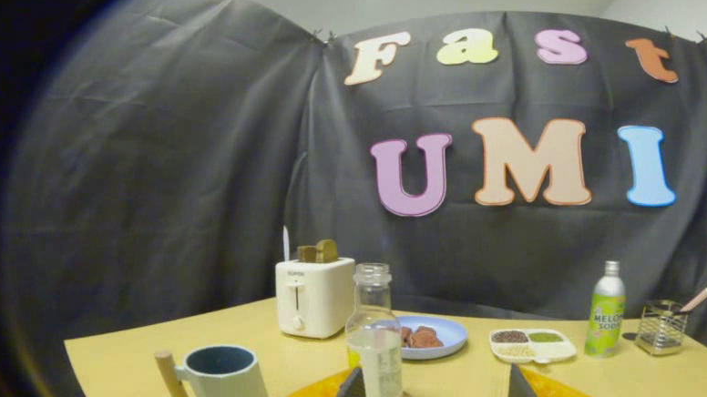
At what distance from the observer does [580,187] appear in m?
0.668

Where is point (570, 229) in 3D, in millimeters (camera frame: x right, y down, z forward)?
(591, 78, 662)

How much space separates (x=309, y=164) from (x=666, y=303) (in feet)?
4.241

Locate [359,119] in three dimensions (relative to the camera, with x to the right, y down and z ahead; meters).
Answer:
(0.006, -0.369, 1.193)

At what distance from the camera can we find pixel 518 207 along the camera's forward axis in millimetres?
764

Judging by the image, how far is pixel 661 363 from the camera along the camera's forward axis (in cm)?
20.1

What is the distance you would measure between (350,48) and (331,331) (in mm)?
1469

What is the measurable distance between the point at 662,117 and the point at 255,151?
1.465 m

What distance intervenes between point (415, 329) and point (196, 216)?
79.6 cm

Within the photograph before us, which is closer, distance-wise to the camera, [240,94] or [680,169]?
[680,169]

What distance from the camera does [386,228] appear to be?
1.003 meters

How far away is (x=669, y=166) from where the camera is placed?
0.508 m

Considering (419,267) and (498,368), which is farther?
(419,267)

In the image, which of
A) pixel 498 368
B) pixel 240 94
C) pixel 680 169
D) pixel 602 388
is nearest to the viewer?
pixel 602 388

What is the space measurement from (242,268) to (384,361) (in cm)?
89.0

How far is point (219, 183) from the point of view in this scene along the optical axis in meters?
0.996

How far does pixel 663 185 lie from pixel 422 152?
0.797 meters

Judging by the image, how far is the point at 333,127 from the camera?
126.0 centimetres

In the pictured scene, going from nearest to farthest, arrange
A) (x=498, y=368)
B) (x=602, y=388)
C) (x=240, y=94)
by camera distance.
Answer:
(x=602, y=388), (x=498, y=368), (x=240, y=94)

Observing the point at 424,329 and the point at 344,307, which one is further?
the point at 344,307

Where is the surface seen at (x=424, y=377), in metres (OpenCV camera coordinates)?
(0.085, 0.291, 0.345)

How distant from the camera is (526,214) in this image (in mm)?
747

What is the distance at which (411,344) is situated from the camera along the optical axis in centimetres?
46.0
